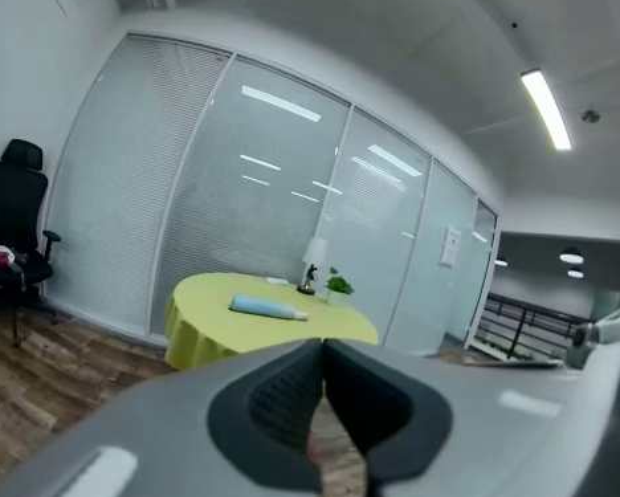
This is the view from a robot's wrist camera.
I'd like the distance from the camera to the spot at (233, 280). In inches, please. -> 46.1
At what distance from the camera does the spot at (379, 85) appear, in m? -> 1.600
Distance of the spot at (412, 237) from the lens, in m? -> 1.937
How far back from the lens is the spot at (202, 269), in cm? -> 135.4
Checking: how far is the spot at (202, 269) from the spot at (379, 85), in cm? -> 234.6
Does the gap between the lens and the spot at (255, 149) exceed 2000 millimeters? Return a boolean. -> false
